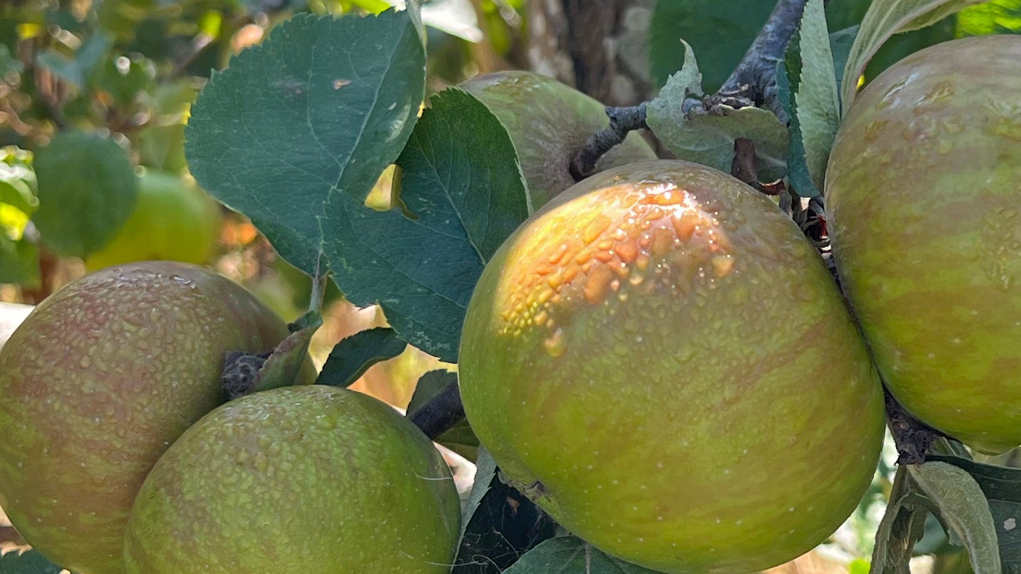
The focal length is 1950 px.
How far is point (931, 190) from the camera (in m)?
0.303
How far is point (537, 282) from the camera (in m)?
0.302
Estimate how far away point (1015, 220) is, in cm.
30.0
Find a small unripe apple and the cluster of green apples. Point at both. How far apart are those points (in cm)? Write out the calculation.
Small unripe apple: at (672, 373), depth ≈ 29.5 cm
Cluster of green apples: at (592, 380), depth ≈ 29.5 cm
Offset across the image ≈ 1.2 cm
Depth offset = 29.5 - 29.5 = 0.0 cm
Straight-line distance = √(offset across the image² + depth offset²) = √(1.2² + 0.0²) = 1.2 cm
